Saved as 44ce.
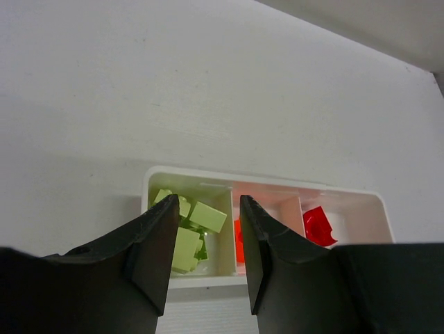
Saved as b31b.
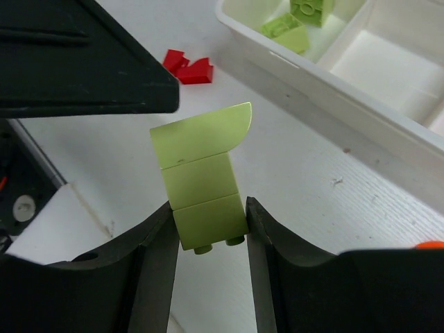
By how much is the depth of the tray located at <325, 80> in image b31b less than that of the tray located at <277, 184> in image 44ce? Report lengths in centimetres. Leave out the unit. 10.1
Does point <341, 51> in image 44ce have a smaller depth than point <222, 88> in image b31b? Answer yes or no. No.
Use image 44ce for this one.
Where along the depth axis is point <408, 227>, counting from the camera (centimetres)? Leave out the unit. 43.3
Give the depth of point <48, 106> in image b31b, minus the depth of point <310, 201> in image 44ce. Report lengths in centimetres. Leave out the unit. -25.0
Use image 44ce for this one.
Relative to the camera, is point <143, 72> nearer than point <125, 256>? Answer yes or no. No.
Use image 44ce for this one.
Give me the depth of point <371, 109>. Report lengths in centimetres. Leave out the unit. 51.8
